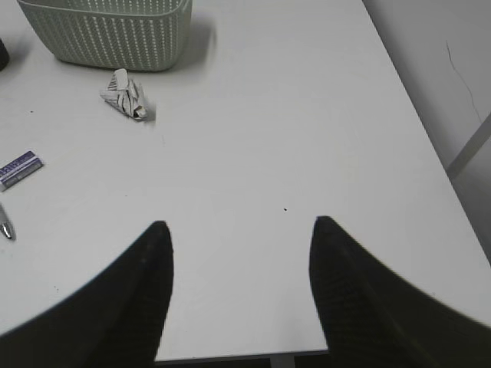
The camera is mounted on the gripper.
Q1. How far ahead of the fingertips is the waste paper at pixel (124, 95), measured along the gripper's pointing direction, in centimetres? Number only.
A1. 35.9

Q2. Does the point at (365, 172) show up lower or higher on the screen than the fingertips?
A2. higher

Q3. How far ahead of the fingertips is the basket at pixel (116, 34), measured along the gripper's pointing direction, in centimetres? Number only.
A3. 38.1

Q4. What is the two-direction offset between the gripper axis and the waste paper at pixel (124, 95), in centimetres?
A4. left by 13.8, down by 3.4

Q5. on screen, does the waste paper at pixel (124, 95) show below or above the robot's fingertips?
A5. above

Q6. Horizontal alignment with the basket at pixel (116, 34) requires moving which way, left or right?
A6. left

